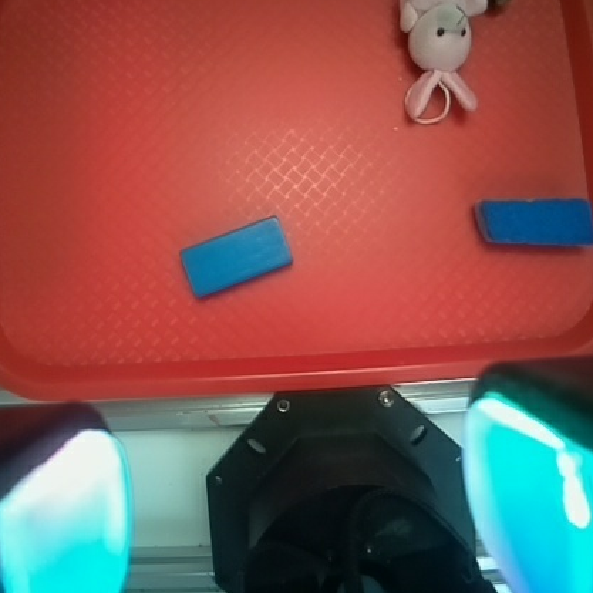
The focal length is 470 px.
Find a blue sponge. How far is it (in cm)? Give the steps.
Position in the image: (543, 221)
Opposite edges: (478, 222), (592, 222)
Size in the image = 592 − 478 = 114 px
Physical size ≈ 7.7 cm
Depth = focal length × physical size ÷ size in the image = 470 × 7.7 ÷ 114 = 31.7 cm
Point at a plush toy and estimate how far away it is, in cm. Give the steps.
Position in the image: (435, 3)
Opposite edges: (400, 27), (469, 27)
Size in the image = 469 − 400 = 69 px
Physical size ≈ 4.4 cm
Depth = focal length × physical size ÷ size in the image = 470 × 4.4 ÷ 69 = 30.0 cm
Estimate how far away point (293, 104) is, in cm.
31.2
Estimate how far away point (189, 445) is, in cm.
30.0
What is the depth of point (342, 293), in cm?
30.2
